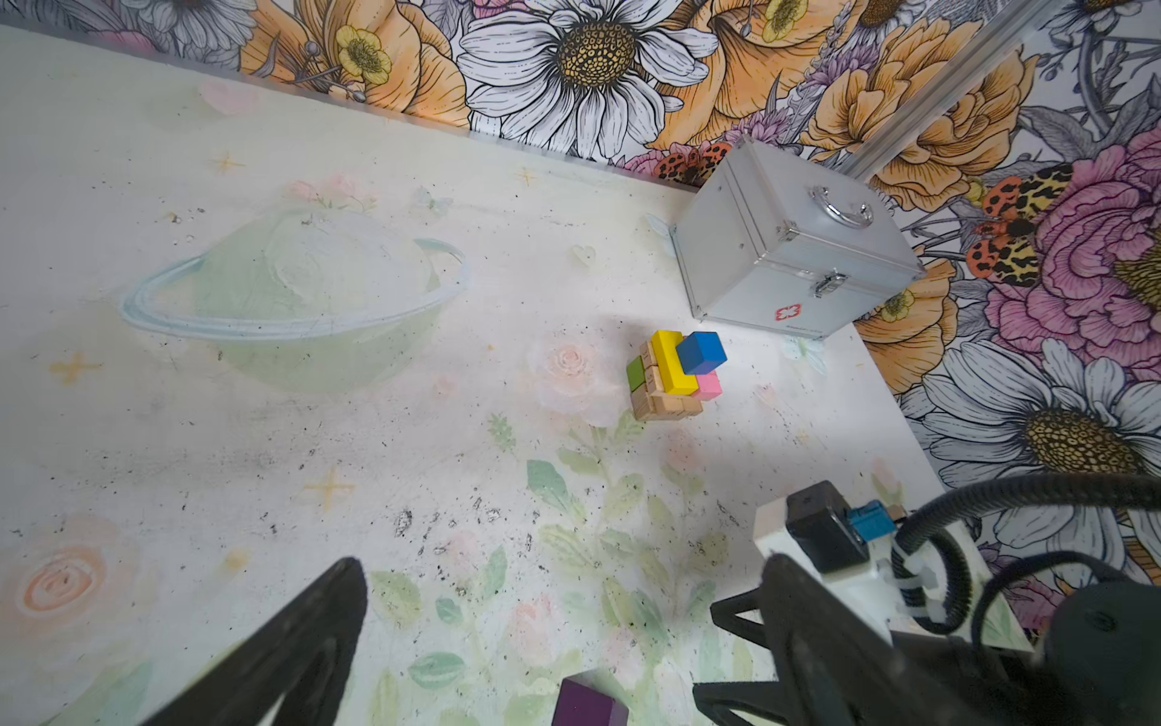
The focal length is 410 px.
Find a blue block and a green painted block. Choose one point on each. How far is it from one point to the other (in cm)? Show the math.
Blue block: pixel (699, 351), depth ≈ 38.0 cm
Green painted block: pixel (635, 369), depth ≈ 45.2 cm
Offset across the image ≈ 5.1 cm
Depth offset = 45.2 - 38.0 = 7.2 cm
Straight-line distance = sqrt(offset across the image^2 + depth offset^2) = sqrt(5.1^2 + 7.2^2) = 8.8 cm
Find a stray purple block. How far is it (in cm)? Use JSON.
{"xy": [586, 702], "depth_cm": 28.9}
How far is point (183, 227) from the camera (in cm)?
35.5
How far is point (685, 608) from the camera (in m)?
0.365
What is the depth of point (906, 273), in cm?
51.6
